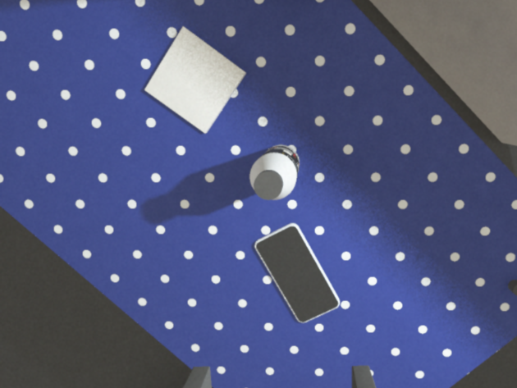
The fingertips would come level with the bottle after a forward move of 0.279 m.
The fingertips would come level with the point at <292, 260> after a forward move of 0.428 m.
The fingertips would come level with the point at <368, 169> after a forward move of 0.433 m.
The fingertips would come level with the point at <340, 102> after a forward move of 0.433 m.
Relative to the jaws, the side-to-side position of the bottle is 0.024 m to the left.
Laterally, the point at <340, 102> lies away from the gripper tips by 0.054 m to the right.
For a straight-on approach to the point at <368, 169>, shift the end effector 0.097 m to the right and 0.003 m up.
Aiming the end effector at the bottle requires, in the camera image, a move up.
